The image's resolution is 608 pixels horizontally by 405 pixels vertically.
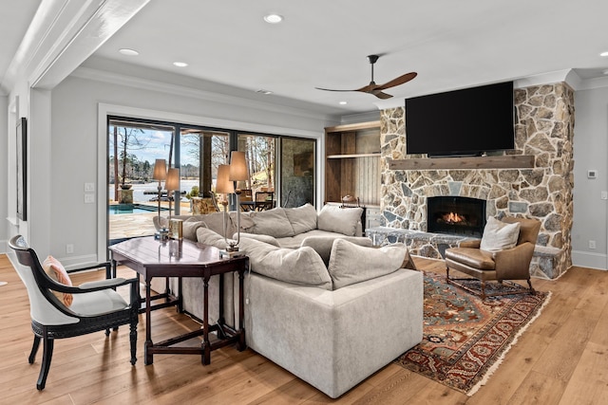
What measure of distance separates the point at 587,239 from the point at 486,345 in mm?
3740

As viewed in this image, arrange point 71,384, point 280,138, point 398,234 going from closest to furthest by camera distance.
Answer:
point 71,384 → point 398,234 → point 280,138

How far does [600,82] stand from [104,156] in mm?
6968

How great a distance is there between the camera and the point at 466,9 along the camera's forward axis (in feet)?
10.3

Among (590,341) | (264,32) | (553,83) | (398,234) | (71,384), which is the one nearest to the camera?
(71,384)

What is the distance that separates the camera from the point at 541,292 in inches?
171

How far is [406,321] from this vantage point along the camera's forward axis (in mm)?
2744

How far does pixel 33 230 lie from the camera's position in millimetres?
4359

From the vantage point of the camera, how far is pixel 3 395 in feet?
7.31

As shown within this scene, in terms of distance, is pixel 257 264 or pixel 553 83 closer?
pixel 257 264

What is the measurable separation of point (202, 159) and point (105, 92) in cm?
177

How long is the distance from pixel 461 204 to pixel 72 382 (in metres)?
5.64

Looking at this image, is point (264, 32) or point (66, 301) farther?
point (264, 32)

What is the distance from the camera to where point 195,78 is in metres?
5.30

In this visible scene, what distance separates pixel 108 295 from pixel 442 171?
528 centimetres

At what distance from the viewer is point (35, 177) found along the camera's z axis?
4352 mm

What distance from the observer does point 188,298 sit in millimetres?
3477

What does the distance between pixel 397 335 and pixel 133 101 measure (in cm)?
477

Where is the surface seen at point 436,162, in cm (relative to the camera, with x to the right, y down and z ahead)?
(217, -65, 614)

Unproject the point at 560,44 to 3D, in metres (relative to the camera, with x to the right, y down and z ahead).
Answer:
(2.67, -1.66, 3.92)

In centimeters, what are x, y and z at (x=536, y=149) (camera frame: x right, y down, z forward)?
(327, -75, 528)

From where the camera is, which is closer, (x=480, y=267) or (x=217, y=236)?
(x=217, y=236)

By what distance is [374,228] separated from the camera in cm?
720
